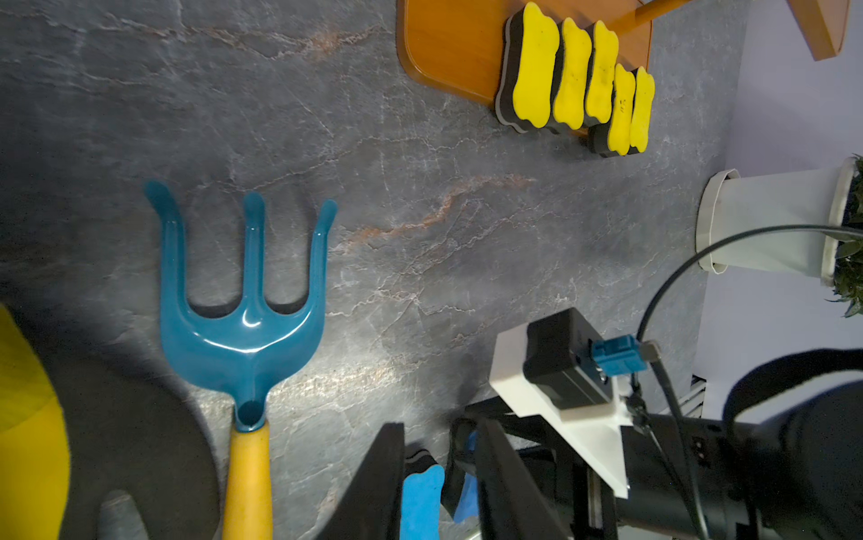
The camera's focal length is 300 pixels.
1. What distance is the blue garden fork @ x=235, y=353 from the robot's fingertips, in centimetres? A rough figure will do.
Roughly 11 centimetres.
